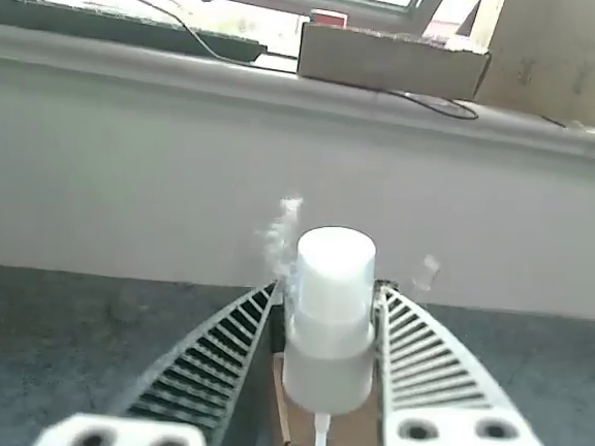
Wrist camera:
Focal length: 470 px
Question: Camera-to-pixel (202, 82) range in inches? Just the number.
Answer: 17.4

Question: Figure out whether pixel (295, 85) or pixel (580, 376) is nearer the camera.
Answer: pixel (295, 85)

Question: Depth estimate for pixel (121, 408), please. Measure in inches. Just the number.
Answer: 3.4

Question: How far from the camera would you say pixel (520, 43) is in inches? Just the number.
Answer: 19.6

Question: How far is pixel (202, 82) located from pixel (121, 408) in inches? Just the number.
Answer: 15.7

